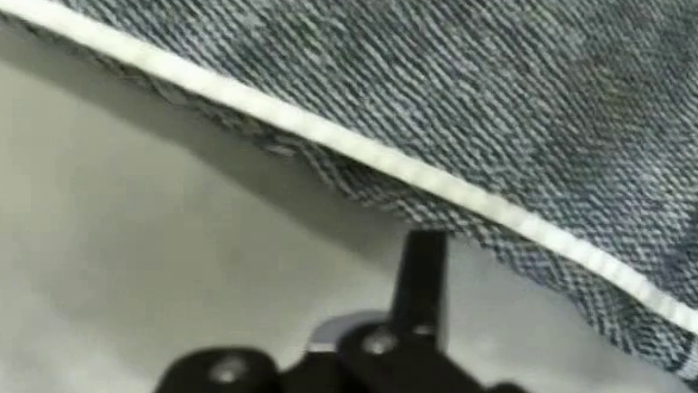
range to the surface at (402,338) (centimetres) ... 12.0
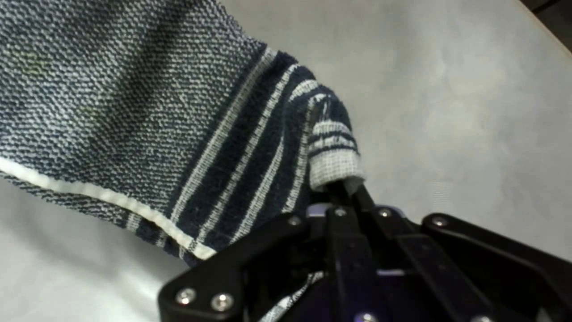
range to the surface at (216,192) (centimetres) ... 16.1
